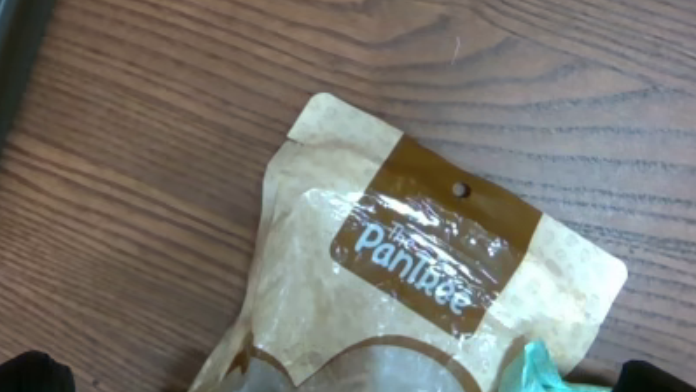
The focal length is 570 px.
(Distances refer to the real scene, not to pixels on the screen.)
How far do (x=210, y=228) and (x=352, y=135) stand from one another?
0.08 metres

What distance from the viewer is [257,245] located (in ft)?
0.78

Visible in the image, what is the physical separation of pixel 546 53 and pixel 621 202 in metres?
0.07

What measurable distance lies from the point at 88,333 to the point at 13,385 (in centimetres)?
20.4

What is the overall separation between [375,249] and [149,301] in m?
0.11

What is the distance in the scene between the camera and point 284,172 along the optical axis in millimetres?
237

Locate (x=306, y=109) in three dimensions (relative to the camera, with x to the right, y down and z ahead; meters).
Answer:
(-0.018, -0.039, 0.252)

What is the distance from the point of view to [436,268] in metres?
0.23

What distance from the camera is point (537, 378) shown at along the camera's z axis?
215 millimetres

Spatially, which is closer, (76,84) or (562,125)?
(562,125)

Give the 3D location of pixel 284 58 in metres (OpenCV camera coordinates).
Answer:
(-0.029, -0.063, 0.260)

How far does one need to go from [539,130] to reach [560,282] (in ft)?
0.21

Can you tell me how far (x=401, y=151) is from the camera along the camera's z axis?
0.798 feet

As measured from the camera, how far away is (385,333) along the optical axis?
23.3cm

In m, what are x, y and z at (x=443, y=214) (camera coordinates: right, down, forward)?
(0.039, 0.007, 0.235)

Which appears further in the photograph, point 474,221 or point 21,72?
point 21,72

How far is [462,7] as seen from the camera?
0.25 meters

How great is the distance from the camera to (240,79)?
0.859 ft

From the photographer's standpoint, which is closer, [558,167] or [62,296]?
[558,167]

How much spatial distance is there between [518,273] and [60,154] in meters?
0.22

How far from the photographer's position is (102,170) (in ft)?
0.88
